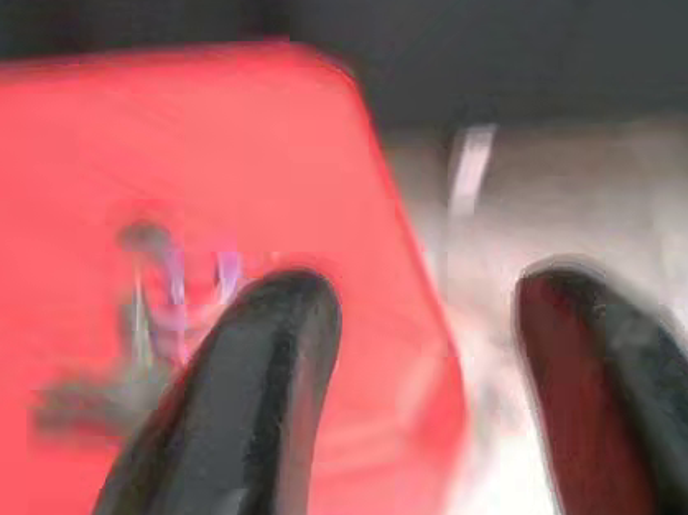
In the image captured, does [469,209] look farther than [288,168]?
Yes

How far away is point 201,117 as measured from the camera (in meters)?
0.339

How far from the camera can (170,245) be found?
28.9 cm

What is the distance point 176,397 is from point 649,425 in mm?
45

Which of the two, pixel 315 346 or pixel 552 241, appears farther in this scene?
pixel 552 241

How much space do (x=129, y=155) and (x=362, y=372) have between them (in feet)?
0.509

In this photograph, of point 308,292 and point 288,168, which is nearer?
point 308,292

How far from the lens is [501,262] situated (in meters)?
0.844

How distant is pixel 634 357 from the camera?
0.209ft

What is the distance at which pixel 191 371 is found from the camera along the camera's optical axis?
69 mm

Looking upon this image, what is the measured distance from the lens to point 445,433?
27.2cm

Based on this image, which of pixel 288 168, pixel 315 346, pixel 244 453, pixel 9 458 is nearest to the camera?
pixel 244 453

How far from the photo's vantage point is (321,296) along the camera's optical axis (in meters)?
0.086

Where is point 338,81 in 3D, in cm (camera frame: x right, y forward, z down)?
(-0.3, 36.8, -9.7)

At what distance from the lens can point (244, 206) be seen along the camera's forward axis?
305 mm

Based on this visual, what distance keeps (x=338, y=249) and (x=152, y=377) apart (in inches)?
3.72

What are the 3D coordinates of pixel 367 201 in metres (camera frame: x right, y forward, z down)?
(0.011, 0.314, -0.026)

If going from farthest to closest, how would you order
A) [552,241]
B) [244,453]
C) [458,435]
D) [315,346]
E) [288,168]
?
[552,241] → [288,168] → [458,435] → [315,346] → [244,453]

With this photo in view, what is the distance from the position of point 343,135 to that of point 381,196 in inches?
1.72

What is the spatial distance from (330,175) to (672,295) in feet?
2.211

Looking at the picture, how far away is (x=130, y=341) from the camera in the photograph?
0.261 m

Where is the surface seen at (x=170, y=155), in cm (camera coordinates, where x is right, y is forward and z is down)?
(-8.2, 32.2, -4.8)

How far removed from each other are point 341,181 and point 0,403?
0.168m
